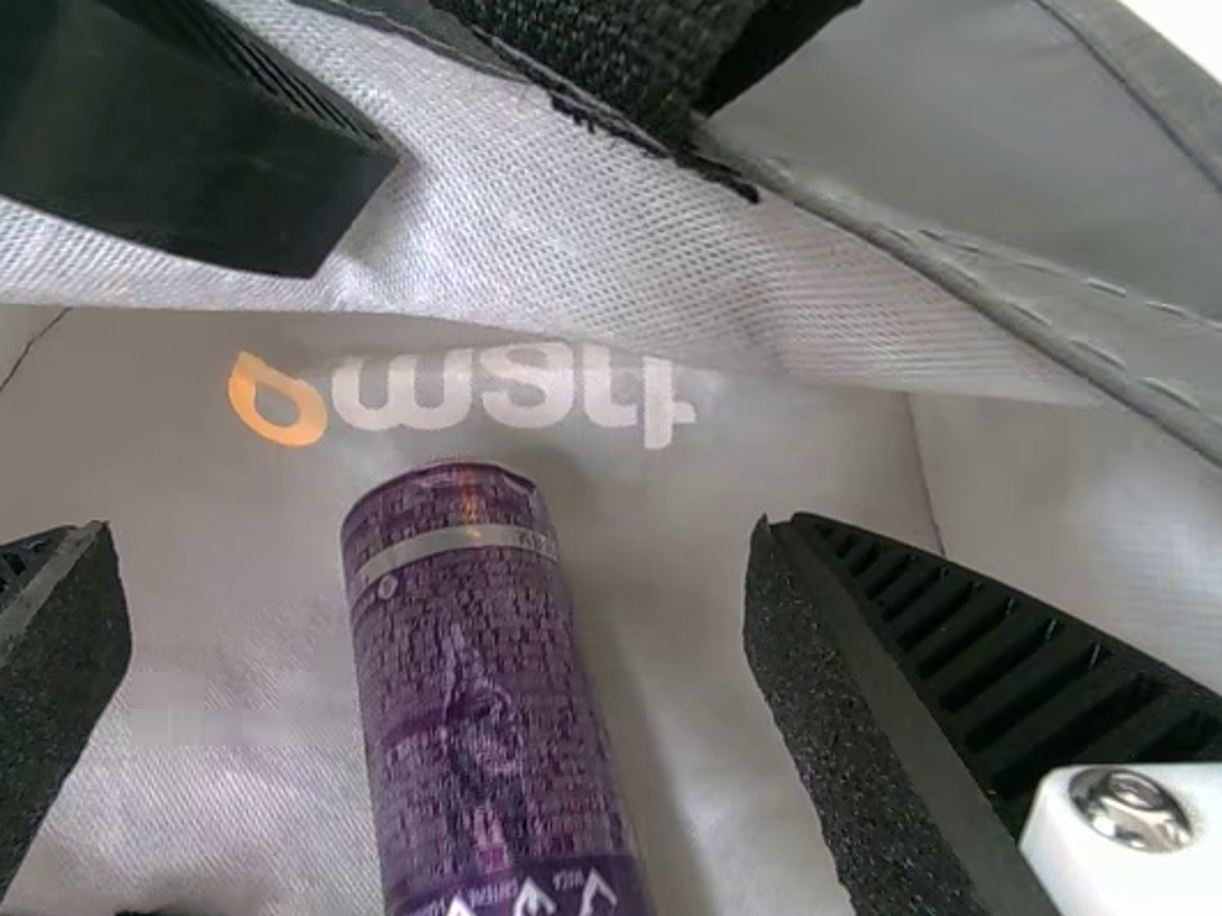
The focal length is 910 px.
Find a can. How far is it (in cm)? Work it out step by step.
Location: (491, 742)
Edge pixels: (370, 772), (605, 746)
Size in the image = √((605 − 370)² + (772 − 746)²) = 236 px
True size ≈ 5.3 cm
Depth = focal length × true size ÷ size in the image = 910 × 5.3 ÷ 236 = 20.4 cm
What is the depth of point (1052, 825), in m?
0.061
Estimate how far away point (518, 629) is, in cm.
20.9
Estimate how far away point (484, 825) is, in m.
0.181
